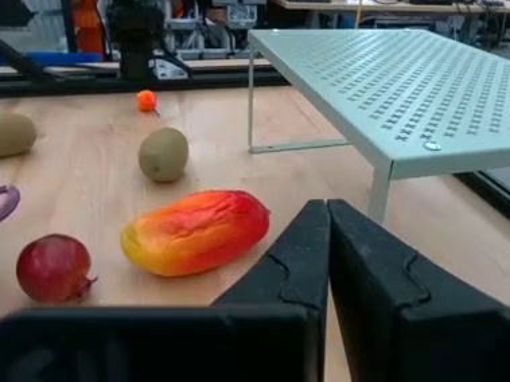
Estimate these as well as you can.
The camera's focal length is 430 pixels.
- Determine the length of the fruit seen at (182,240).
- 11.4 cm
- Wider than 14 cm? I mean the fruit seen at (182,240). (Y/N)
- N
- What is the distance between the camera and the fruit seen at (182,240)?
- 33.5 cm
